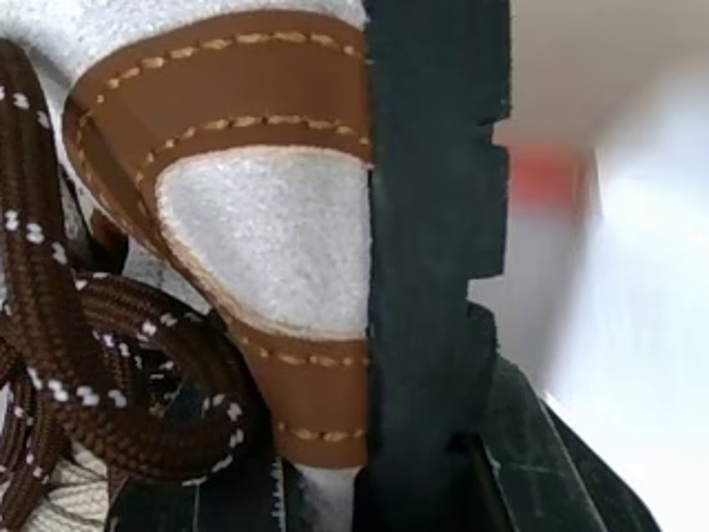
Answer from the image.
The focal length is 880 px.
**Question:** How far is the point at <111, 140> to the point at <178, 94>? Report lengths in cm. Just the number.
**Answer:** 0.6

**Question:** How far apart, point to point, are the shoes at <220, 165> and the point at <298, 1>? Report lengths in cm. Just the number.
**Answer:** 1.4

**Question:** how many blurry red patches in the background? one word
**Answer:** One

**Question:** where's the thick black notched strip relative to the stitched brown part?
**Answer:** It's directly to the right of the stitched brown part.

**Question:** I want to know how far the point at <178, 94> is from the camera. Report lengths in cm. Just the number.
**Answer:** 6.6

**Question:** What depth does the camera see the shoes at <220, 165> at? Report lengths in cm. Just the number.
**Answer:** 6.5

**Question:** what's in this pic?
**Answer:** A close-up of a light grey shoe with brown stitched trim, brown laces flecked with white and a black sole, against a blurry pale background.

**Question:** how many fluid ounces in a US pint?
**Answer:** 16 fluid ounces

